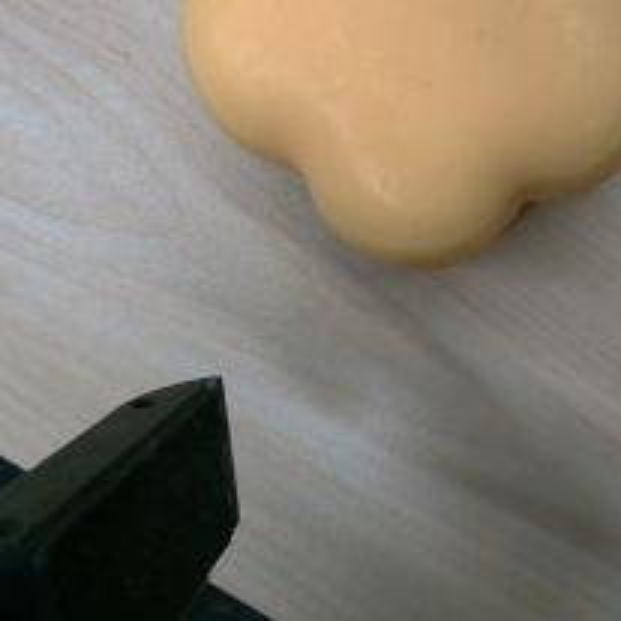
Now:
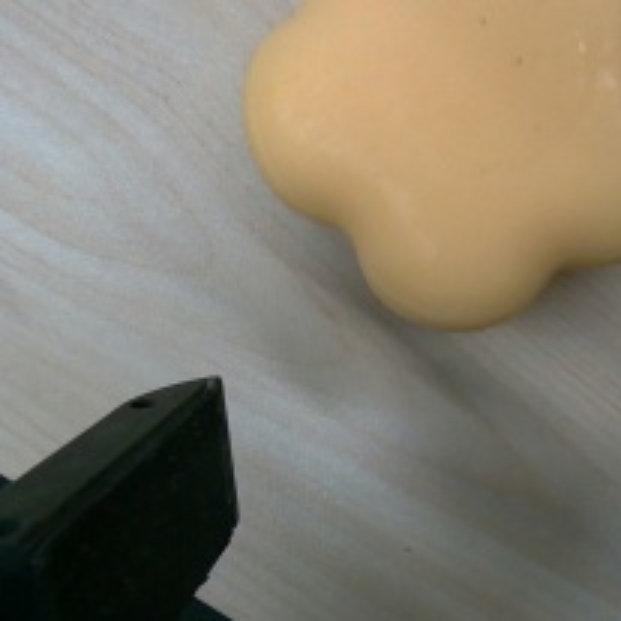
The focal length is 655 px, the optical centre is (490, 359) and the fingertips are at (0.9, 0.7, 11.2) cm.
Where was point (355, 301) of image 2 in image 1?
[324, 252]
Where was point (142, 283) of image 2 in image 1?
[114, 246]
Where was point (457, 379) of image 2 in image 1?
[433, 330]
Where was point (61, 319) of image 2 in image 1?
[37, 287]
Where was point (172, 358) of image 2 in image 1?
[149, 323]
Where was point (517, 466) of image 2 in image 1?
[501, 420]
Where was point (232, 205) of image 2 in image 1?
[198, 161]
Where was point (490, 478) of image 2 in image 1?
[475, 434]
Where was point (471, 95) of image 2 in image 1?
[409, 5]
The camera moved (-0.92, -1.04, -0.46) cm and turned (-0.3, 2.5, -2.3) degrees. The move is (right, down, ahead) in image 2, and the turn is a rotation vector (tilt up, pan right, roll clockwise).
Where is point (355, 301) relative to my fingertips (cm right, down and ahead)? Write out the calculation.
In image 1: (324, 252)
Lens distortion: small
With the camera's turn undone = (324, 252) rotated by (0.3, -2.5, 2.3) degrees = (298, 240)
Shift in y = 240 − 301 = -61 px
Pixels from centre = 240 − 359 = -119 px
Depth = (focal length × move down − pixels from centre × move ahead) ÷ shift = (655 × (-1.04) − (-119) × (-0.46)) ÷ (-61) = (-681.2 − 54.74) ÷ (-61) = -735.94 ÷ (-61) = 12.1 cm
Right of the camera = (x − centre x) × depth ÷ focal length = (355 − 490) × 12.1 ÷ 655 = -2.5 cm
Down from the camera = (y − centre y) × depth ÷ focal length = (301 − 359) × 12.1 ÷ 655 = -1.1 cm
Offset = (right, down, depth) − fingertips = (-2.5, -1.1, 12.1) − (0.9, 0.7, 11.2) = (-3.4, -1.8, 0.9) cm
Between the fingers? maybe
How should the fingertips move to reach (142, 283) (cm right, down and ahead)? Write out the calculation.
In image 1: (114, 246)
Lens distortion: small
With the camera's turn undone = (114, 246) rotated by (0.3, -2.5, 2.3) degrees = (80, 223)
Shift in x = 80 − 142 = -62 px
Pixels from centre = 80 − 490 = -410 px
Depth = (focal length × move right − pixels from centre × move ahead) ÷ shift = (655 × (-0.92) − (-410) × (-0.46)) ÷ (-62) = (-602.6 − 188.6) ÷ (-62) = -791.2 ÷ (-62) = 12.8 cm
Right of the camera = (x − centre x) × depth ÷ focal length = (142 − 490) × 12.8 ÷ 655 = -6.8 cm
Down from the camera = (y − centre y) × depth ÷ focal length = (283 − 359) × 12.8 ÷ 655 = -1.5 cm
Offset = (right, down, depth) − fingertips = (-6.8, -1.5, 12.8) − (0.9, 0.7, 11.2) = (-7.7, -2.2, 1.6) cm
Between the fingers? no
